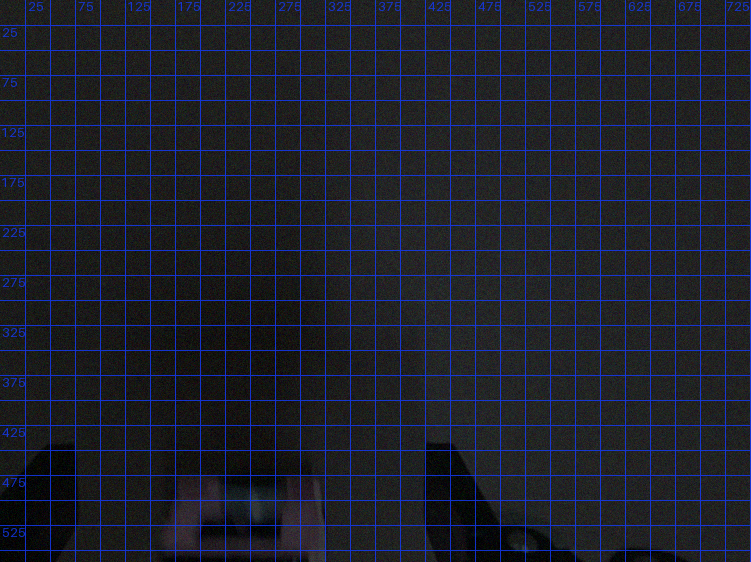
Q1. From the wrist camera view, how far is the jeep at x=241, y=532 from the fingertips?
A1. 27 mm.

